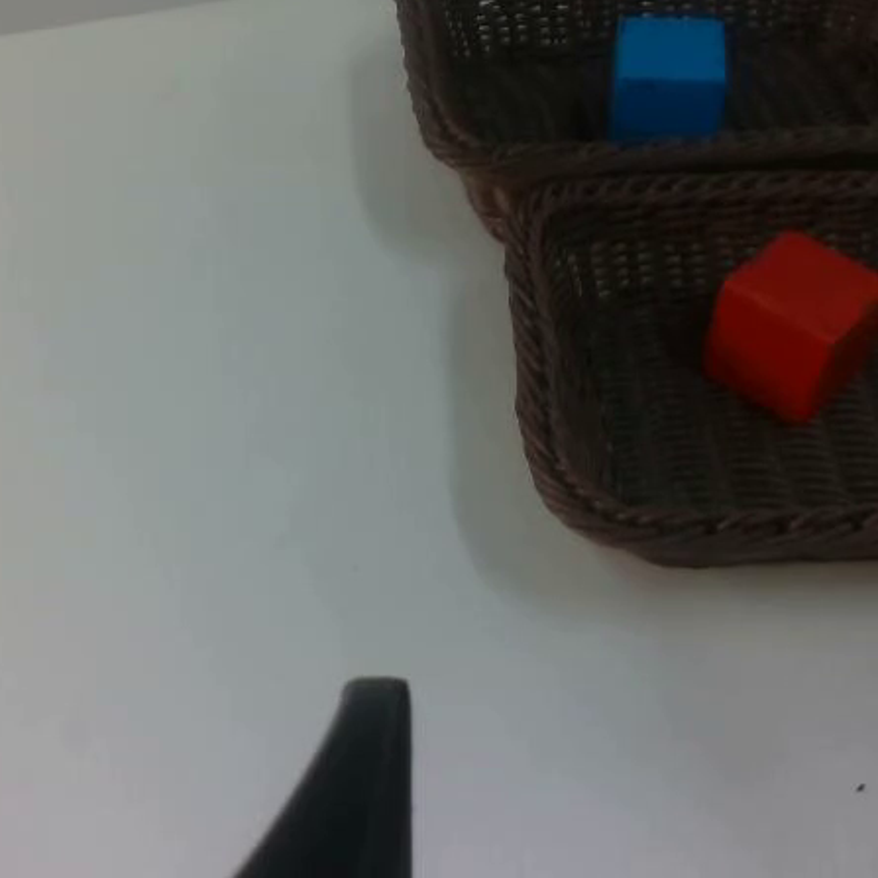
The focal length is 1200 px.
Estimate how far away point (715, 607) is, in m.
0.455
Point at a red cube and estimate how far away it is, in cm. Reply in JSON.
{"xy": [796, 323], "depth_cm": 46.1}
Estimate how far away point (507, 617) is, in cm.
45.4
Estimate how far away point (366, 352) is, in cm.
54.4
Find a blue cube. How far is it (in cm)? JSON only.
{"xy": [666, 75], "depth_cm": 56.0}
